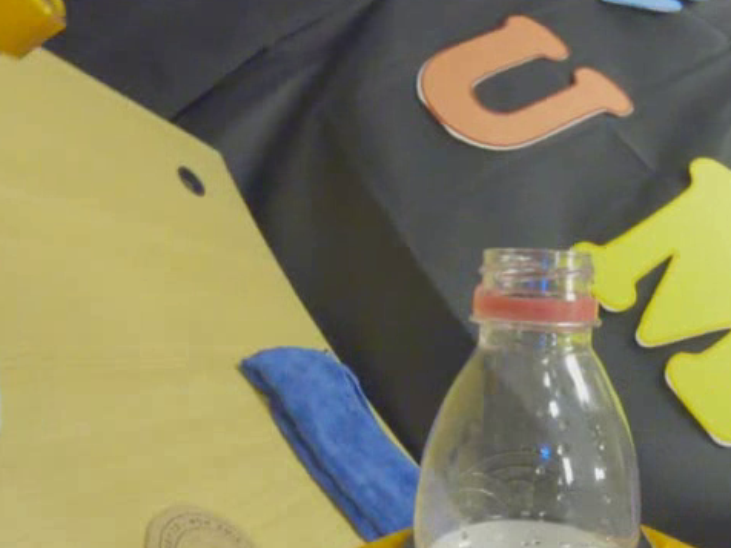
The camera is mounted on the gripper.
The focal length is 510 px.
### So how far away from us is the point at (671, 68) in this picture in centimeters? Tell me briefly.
69.7 centimetres from the camera.

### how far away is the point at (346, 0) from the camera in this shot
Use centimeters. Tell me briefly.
Somewhere near 99.3 centimetres.

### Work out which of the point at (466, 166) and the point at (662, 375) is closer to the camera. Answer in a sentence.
That would be the point at (662, 375).

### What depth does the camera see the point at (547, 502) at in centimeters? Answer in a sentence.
The camera is 9.3 centimetres from the point at (547, 502).

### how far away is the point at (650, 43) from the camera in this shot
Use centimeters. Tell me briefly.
Approximately 73.3 centimetres.

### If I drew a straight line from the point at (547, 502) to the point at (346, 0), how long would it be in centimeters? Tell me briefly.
~119.3 centimetres

